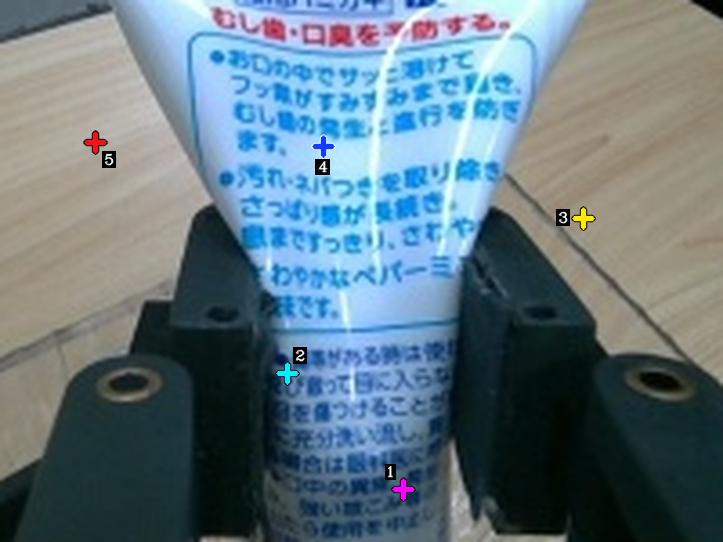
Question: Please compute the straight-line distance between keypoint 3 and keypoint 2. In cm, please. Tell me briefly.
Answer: About 24.3 cm apart.

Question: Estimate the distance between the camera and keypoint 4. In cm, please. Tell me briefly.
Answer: 8.7 cm or so.

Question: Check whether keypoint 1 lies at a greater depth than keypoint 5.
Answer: no

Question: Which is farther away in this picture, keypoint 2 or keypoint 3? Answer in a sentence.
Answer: That would be keypoint 3.

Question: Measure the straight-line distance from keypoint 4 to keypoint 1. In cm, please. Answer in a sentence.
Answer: It's about 4.0 cm.

